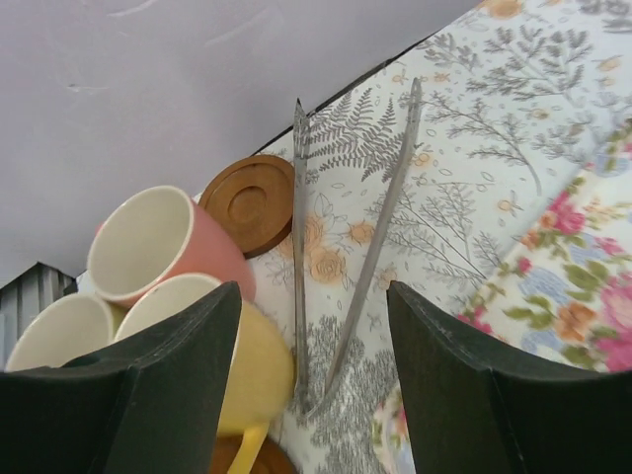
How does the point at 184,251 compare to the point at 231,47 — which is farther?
the point at 231,47

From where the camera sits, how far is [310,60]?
1.383ft

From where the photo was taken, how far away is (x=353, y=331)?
0.277 metres

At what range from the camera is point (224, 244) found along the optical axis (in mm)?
272

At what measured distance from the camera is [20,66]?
0.998ft

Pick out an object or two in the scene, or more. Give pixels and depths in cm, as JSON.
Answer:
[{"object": "pink cup", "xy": [147, 237], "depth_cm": 27.5}, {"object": "yellow cup", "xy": [252, 365], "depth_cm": 20.0}]

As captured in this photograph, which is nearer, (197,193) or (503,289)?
(503,289)

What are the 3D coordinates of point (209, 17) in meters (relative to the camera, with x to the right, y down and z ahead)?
(-0.095, -0.200, 0.343)

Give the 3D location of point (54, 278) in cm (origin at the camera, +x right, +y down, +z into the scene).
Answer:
(-29.6, 4.3, 43.4)

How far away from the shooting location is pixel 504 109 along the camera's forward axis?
0.320 m

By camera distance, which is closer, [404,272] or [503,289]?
[503,289]

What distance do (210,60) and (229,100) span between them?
0.046m

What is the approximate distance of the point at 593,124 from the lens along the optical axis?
0.286 meters

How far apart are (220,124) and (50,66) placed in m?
0.158

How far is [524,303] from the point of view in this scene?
24.3 centimetres

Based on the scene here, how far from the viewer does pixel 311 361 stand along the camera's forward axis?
10.88 inches

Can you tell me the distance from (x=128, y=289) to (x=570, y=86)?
36.5cm

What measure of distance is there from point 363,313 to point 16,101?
1.090 feet
